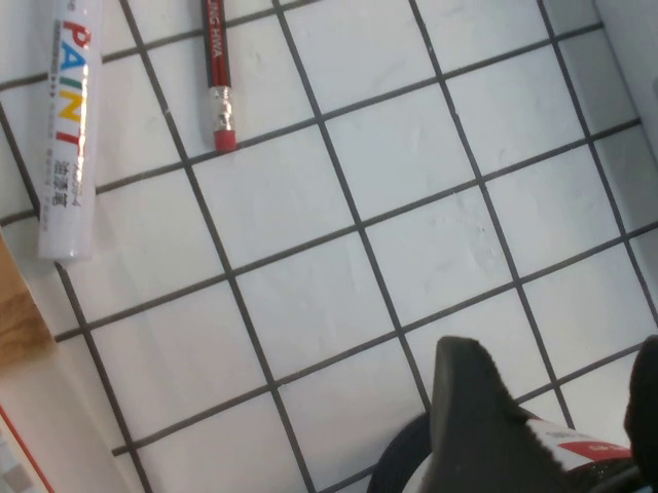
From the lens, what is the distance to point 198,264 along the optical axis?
202mm

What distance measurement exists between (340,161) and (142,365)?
0.094m

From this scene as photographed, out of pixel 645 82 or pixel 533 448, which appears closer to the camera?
pixel 533 448

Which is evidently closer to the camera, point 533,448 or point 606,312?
point 533,448

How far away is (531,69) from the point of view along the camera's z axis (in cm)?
23.0

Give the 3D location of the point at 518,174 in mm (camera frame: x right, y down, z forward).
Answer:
(71, -30, 227)

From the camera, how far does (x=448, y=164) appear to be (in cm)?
22.2

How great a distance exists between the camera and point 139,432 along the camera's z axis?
0.196 metres

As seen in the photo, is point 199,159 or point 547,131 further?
point 547,131

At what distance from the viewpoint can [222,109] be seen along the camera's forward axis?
201mm

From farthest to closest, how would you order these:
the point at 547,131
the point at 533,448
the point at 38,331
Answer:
1. the point at 547,131
2. the point at 38,331
3. the point at 533,448

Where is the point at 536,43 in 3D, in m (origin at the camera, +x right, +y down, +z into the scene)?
(0.078, -0.078, 0.232)

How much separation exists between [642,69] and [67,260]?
0.686 feet

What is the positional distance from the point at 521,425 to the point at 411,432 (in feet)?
0.458

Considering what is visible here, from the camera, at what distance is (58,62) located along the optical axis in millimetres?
184

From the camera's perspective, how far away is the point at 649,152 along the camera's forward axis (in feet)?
0.782

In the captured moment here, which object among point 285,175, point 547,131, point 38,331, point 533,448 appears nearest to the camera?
point 533,448

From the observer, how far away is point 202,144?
0.205 m

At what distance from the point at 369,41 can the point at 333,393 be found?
12.2 centimetres

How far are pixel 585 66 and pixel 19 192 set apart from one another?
0.203 meters

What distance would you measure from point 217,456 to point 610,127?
0.604 ft

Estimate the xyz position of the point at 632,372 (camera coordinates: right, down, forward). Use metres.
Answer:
(0.114, 0.043, 0.231)

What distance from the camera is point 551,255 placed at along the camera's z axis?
0.747 feet
